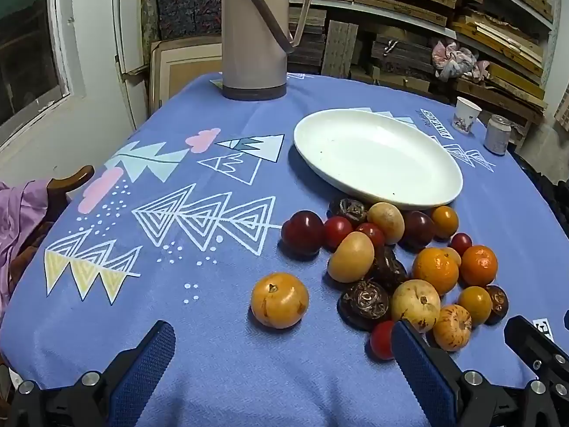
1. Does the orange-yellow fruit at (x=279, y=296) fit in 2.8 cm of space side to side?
No.
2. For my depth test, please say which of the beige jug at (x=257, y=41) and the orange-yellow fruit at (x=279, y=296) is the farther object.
The beige jug.
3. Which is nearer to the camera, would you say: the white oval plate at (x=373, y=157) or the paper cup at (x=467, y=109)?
The white oval plate.
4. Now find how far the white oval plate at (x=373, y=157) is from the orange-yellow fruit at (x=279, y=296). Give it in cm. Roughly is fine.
Approx. 29 cm.
